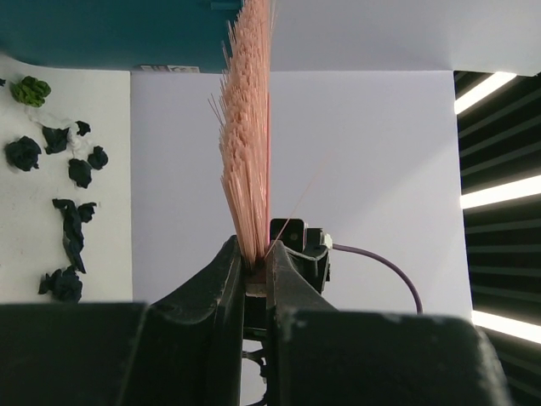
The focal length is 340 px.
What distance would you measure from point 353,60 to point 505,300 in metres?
2.036

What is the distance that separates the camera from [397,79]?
953 mm

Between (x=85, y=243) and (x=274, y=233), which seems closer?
(x=274, y=233)

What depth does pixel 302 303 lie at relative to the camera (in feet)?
0.256

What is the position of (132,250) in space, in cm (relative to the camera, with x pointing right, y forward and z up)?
(-33.9, 81.6, -11.7)

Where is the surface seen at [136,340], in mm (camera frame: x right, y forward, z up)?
(-16, 41, -17)

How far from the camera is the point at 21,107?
15.72 inches

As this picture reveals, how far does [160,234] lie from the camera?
2.714 ft

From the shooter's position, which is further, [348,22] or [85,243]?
[348,22]

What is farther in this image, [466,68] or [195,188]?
[466,68]

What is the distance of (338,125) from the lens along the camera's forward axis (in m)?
0.916

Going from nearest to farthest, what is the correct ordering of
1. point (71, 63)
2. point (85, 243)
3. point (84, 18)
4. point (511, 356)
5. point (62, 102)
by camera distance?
1. point (84, 18)
2. point (71, 63)
3. point (62, 102)
4. point (85, 243)
5. point (511, 356)

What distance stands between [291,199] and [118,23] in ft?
2.062

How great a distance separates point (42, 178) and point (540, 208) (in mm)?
2346

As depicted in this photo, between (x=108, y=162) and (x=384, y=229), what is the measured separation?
2.229 feet

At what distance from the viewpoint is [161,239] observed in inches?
32.51

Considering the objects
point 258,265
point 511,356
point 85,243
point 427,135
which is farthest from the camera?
point 511,356

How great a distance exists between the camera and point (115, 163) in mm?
710

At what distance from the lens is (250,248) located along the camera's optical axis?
0.127m

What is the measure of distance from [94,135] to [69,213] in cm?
19.6

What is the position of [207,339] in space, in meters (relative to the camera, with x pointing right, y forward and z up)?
(-0.013, 0.066, -0.027)

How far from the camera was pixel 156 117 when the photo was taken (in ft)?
2.869

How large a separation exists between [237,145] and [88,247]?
0.533 metres
